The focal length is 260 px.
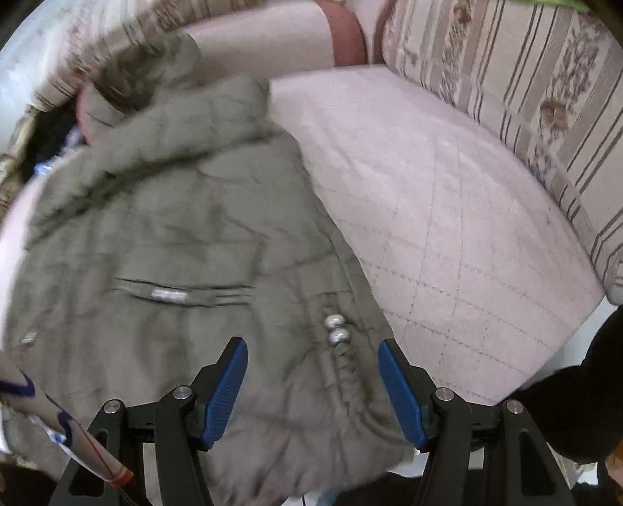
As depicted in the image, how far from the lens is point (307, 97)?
16.33 inches

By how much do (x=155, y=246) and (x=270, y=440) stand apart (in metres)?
0.178

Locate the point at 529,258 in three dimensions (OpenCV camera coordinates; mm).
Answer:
(229, -1, 198)

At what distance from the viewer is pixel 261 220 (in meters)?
0.195

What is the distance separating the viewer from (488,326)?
169 millimetres

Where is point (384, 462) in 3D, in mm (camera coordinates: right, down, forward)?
(41, 116, 104)

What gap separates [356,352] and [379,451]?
62mm

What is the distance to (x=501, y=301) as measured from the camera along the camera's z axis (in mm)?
178

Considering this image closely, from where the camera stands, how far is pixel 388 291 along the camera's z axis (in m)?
0.194

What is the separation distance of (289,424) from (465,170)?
33.1cm

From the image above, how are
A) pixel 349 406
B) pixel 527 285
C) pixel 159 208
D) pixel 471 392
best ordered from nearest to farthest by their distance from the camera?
pixel 349 406 → pixel 471 392 → pixel 527 285 → pixel 159 208

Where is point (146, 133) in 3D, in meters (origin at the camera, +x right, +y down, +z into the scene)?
(-0.209, -0.158, 0.254)

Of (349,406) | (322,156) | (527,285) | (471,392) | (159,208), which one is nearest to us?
(349,406)

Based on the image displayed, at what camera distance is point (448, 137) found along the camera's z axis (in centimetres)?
32.4

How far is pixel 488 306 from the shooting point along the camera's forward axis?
0.583 ft

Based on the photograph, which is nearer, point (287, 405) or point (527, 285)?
point (287, 405)

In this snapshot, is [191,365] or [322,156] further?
[322,156]

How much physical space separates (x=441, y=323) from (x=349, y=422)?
106mm

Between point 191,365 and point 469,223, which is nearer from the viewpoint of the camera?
point 191,365

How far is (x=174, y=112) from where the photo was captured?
0.266 meters

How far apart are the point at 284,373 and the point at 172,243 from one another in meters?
0.145

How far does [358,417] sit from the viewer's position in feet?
0.390

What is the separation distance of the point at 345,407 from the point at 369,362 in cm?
3.0
